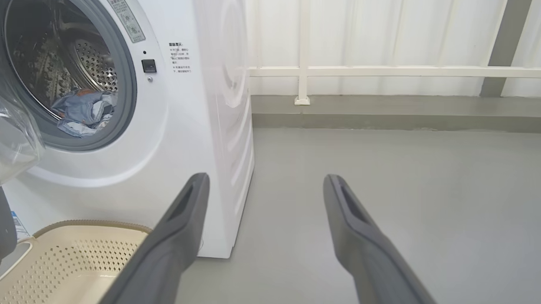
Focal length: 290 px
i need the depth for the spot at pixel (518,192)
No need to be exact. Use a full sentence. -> The spot at pixel (518,192) sits 94 centimeters from the camera.
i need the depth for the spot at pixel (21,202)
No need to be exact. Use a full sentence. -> The spot at pixel (21,202) sits 65 centimeters from the camera.
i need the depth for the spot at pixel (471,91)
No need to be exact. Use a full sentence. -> The spot at pixel (471,91) sits 152 centimeters from the camera.
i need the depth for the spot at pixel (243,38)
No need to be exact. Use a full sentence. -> The spot at pixel (243,38) sits 78 centimeters from the camera.
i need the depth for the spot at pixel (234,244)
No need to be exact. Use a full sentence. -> The spot at pixel (234,244) sits 73 centimeters from the camera.
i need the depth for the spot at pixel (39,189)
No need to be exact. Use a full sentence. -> The spot at pixel (39,189) sits 62 centimeters from the camera.
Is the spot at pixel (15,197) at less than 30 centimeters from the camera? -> no
